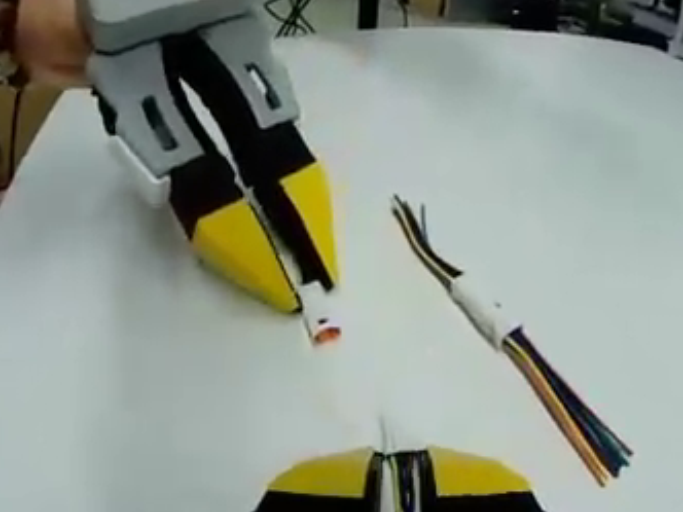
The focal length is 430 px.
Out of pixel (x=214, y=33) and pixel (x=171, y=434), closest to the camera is pixel (x=171, y=434).
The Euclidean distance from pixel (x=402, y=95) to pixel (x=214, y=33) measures 21.7 cm.
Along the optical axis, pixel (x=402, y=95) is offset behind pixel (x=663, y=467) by 24.3 cm.
